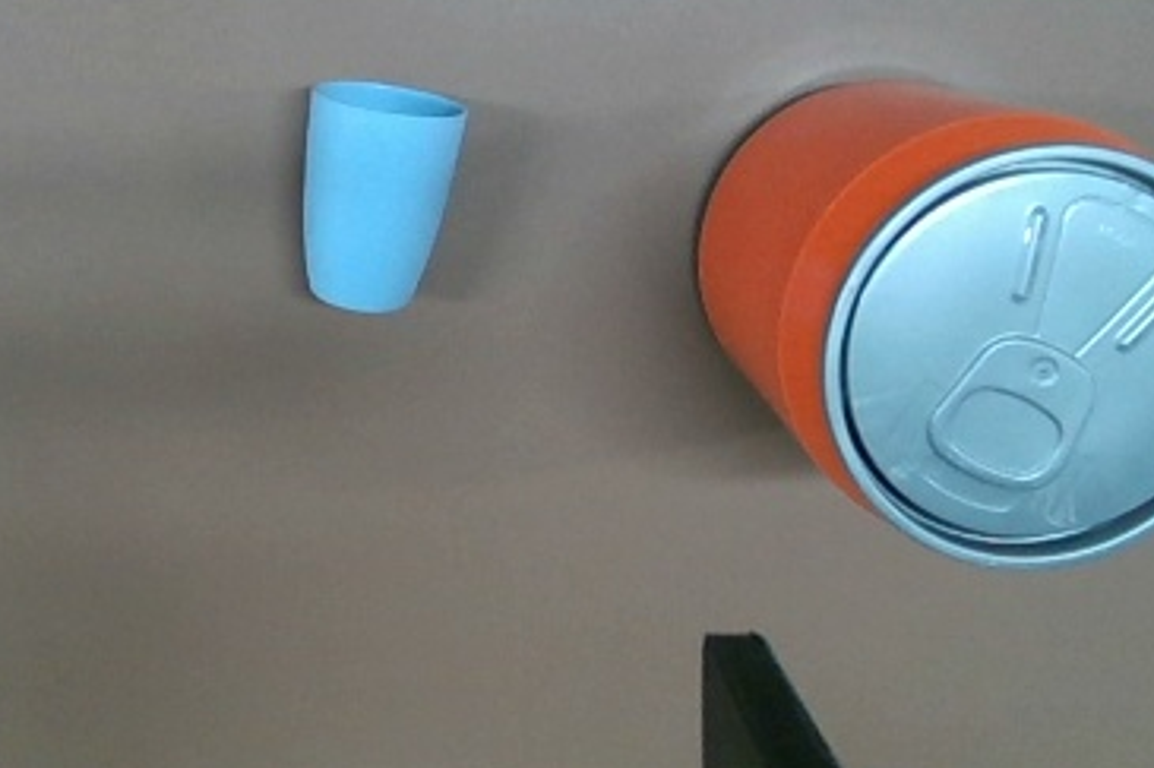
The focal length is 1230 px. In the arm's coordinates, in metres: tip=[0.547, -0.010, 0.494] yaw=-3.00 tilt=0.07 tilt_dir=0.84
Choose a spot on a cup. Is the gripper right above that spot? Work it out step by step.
Cup: pixel (377, 140)
Spot straight below the gripper: (445, 181)
Error right in the image: about -0.032 m
Error up in the image: about 0.023 m
Image right, in the arm's axes = (cos(yaw), sin(yaw)) = (cos(-3.00), sin(-3.00)) = (-0.990, -0.141)
Image up, in the arm's axes = (-sin(yaw), cos(yaw)) = (0.141, -0.990)
Move = error right * image right + error up * image up = -0.032 * (-0.990, -0.141) + 0.023 * (0.141, -0.990) = (0.035, -0.018) m
Target = tip + move = (0.547, -0.010) + (0.035, -0.018) = (0.582, -0.028) m
Distance to move = sqrt(0.035^2 + (-0.018)^2) = 0.039 m
Lined up (within 0.02 m)? 0.039 >= 0.02, so no
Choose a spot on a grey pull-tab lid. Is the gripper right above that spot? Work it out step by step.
Grey pull-tab lid: pixel (1044, 355)
Spot straight below the gripper: (445, 181)
Error right in the image: about 0.226 m
Error up in the image: about -0.042 m
Image right, in the arm's axes = (cos(yaw), sin(yaw)) = (cos(-3.00), sin(-3.00)) = (-0.990, -0.141)
Image up, in the arm's axes = (-sin(yaw), cos(yaw)) = (0.141, -0.990)
Move = error right * image right + error up * image up = 0.226 * (-0.990, -0.141) + (-0.042) * (0.141, -0.990) = (-0.230, 0.010) m
Target = tip + move = (0.547, -0.010) + (-0.230, 0.010) = (0.317, 0.000) m
Distance to move = sqrt((-0.230)^2 + 0.010^2) = 0.230 m
Lined up (within 0.02 m)? 0.230 >= 0.02, so no
